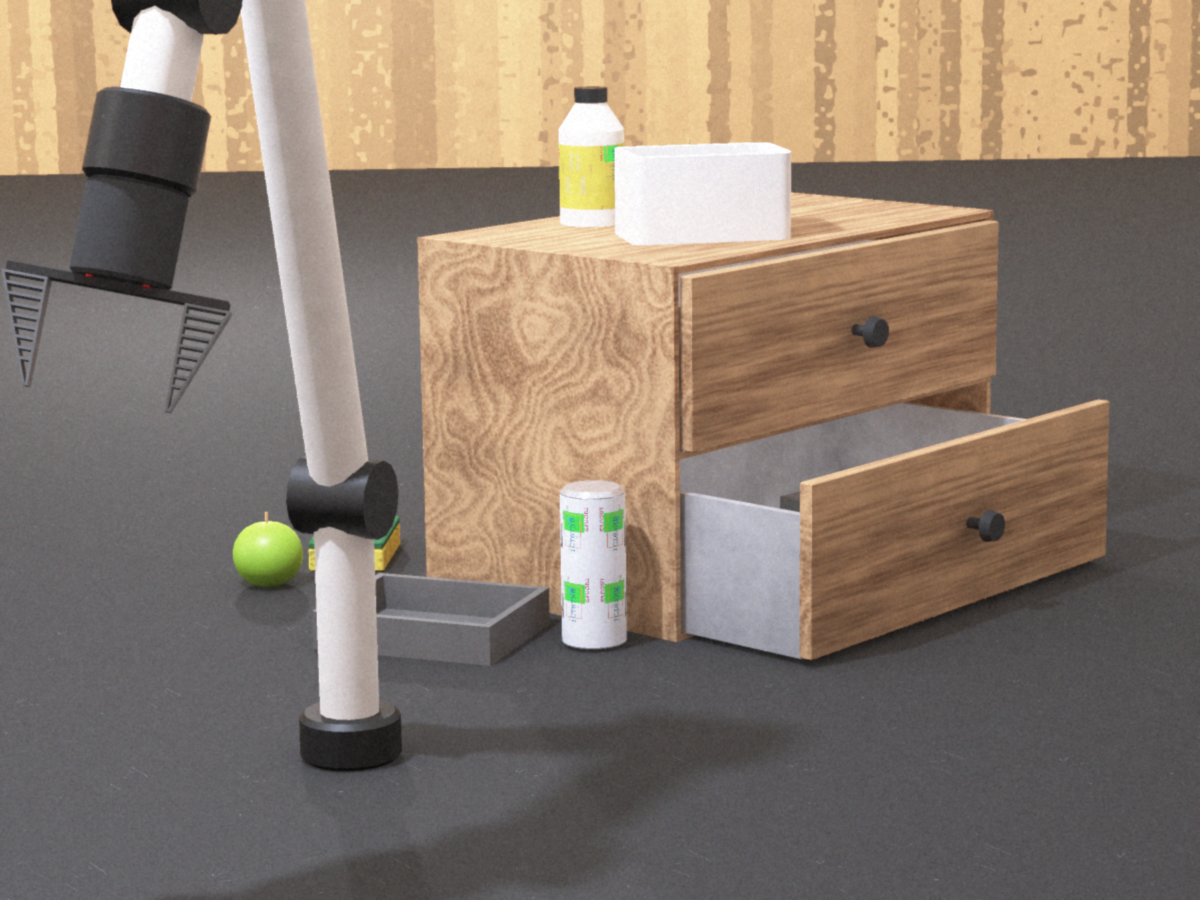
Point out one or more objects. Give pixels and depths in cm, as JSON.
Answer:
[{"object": "tray", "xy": [456, 605], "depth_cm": 236.6}, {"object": "bottle", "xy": [589, 160], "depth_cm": 246.5}]

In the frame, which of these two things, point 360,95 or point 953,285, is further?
point 360,95

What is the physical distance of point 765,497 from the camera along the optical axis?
261.8 cm

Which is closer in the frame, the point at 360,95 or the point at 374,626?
the point at 374,626

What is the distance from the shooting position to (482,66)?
5822 mm

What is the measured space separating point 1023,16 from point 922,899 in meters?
4.339

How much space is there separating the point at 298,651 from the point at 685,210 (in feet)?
1.626

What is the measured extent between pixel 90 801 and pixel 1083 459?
989 millimetres

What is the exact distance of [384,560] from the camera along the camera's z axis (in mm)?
2528

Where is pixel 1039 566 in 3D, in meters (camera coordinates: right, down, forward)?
(0.387, 0.103, 2.440)

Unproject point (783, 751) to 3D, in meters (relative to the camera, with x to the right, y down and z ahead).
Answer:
(0.133, 0.218, 2.004)

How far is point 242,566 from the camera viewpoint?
245.8 cm

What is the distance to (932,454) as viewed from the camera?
7.524 ft

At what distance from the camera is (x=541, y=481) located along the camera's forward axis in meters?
2.362

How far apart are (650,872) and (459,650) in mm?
500

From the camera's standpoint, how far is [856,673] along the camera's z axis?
7.195 ft

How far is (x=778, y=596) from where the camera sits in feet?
7.281
